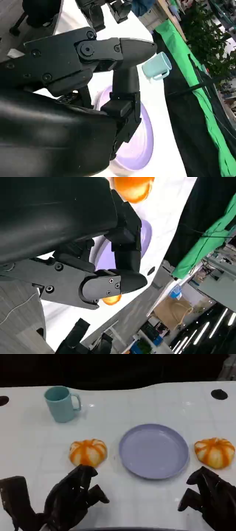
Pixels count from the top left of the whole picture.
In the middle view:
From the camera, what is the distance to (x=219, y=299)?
3.550 ft

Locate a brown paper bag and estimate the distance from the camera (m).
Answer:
[173, 312], 1.214 m

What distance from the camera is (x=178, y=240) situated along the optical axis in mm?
803

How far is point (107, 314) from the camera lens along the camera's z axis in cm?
65.7

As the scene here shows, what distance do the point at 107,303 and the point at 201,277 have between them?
6614 millimetres

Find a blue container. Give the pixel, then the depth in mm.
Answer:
[175, 292], 1207 mm

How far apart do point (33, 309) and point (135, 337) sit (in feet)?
14.822

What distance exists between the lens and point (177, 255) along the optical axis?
85.0 cm

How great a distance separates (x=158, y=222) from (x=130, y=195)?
9.03 inches

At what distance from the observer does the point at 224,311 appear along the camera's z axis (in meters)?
3.804

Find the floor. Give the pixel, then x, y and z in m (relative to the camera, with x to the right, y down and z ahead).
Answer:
(18, 317), at (-0.815, 0.416, 1.150)

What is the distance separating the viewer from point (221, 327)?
3650mm

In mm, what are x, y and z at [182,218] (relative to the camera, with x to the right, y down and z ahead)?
(315, -242, 729)

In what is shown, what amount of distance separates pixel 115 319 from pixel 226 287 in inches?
85.38

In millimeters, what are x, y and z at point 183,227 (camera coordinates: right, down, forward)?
(328, -202, 751)

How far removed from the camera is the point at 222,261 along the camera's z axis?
1368 mm

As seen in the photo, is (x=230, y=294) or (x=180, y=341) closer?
(x=230, y=294)

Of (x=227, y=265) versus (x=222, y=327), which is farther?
(x=222, y=327)

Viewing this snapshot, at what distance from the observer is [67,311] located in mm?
385
